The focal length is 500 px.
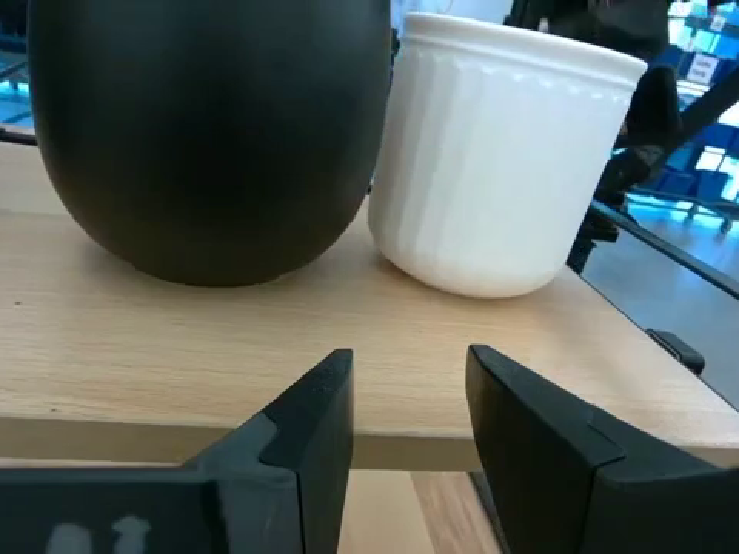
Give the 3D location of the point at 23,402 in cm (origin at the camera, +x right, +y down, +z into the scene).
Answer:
(-7.4, 2.7, 10.4)

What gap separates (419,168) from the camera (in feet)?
0.575

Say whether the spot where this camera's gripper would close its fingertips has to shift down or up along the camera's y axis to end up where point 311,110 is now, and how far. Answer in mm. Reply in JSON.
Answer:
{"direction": "up", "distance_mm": 64}

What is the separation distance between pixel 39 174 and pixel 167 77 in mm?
148

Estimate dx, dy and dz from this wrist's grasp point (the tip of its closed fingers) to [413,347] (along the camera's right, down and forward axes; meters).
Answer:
(0.005, 0.002, 0.050)

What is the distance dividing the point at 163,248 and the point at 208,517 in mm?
123

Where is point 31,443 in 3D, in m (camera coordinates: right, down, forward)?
(-0.072, 0.036, 0.104)

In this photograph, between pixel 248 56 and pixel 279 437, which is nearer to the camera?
pixel 279 437

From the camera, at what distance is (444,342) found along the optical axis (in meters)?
0.166

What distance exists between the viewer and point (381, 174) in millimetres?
194

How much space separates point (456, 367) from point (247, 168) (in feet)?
0.278

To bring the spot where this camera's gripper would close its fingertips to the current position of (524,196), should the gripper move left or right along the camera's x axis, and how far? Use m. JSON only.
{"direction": "right", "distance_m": 0.042}

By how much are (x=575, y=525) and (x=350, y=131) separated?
4.47 inches

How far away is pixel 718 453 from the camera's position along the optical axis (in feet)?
0.472

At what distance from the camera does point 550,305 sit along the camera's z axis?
21.3cm

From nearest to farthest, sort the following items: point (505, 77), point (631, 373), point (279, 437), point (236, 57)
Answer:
1. point (279, 437)
2. point (236, 57)
3. point (505, 77)
4. point (631, 373)

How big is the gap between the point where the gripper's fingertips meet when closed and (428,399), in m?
0.031

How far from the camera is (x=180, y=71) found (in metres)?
0.119

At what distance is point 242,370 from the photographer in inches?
5.16

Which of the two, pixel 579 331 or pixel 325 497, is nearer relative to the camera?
pixel 325 497

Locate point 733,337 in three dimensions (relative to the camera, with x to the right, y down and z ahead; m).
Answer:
(1.846, 0.309, 2.527)

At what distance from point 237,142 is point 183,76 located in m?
0.020

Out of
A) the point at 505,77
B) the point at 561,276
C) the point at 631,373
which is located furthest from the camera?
the point at 561,276

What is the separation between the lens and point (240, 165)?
13.1 cm

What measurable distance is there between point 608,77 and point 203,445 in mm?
152

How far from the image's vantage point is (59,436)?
0.342 feet

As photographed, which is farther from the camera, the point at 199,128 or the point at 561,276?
the point at 561,276
